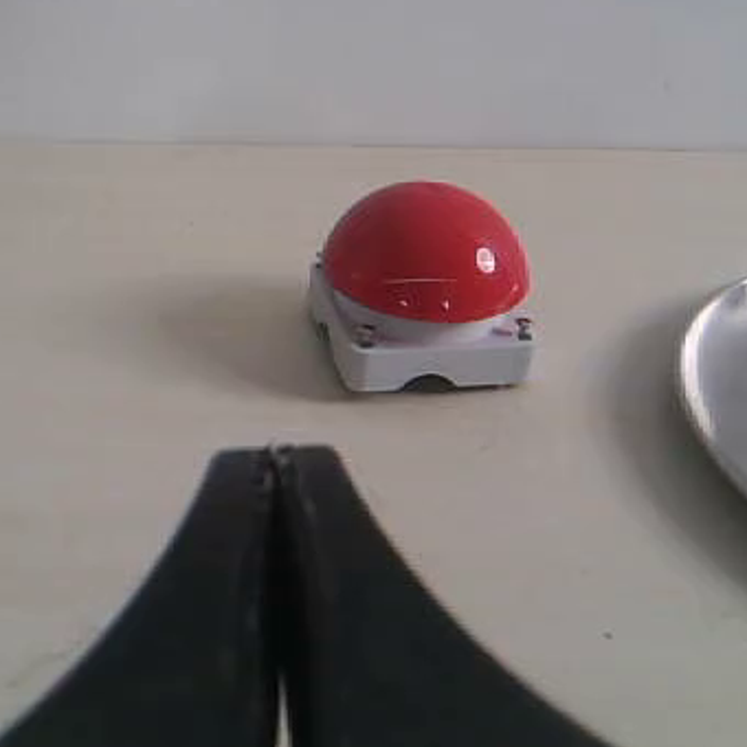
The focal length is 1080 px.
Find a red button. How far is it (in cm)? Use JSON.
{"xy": [429, 251], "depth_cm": 45.6}
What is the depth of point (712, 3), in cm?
65.8
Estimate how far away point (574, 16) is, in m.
0.665
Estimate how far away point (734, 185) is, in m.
0.660
